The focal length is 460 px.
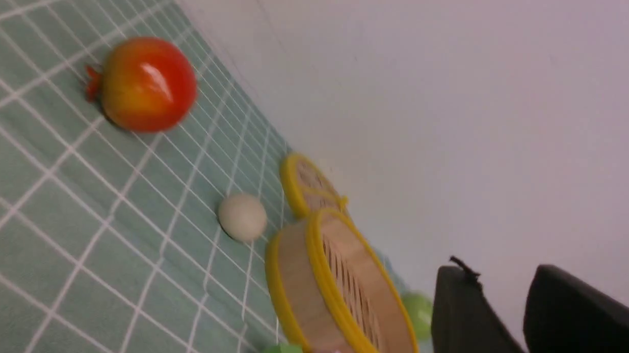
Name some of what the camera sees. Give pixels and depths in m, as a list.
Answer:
- basket (323, 265): 0.443 m

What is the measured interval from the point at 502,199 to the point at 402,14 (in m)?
0.39

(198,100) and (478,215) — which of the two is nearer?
(198,100)

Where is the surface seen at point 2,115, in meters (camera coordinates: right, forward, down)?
(-0.187, 0.280, -0.037)

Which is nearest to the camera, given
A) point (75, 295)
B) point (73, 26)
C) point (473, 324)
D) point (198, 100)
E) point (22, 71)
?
point (473, 324)

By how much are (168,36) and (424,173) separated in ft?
1.57

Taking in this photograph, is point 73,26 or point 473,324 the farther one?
point 73,26

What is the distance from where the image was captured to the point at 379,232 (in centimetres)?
89.6

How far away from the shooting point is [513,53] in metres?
0.70

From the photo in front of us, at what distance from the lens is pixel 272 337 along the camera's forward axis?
415 mm

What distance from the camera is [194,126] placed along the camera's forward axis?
0.52m

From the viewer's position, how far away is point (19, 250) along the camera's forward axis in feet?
0.80

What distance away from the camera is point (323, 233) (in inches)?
23.43

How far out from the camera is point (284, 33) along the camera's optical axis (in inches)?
27.96

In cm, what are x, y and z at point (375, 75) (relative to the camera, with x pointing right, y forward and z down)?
(9.8, 73.5, -16.1)

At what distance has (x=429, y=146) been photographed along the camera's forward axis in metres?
0.79

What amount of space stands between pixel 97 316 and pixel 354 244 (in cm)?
40.1

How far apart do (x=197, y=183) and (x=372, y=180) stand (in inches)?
17.54
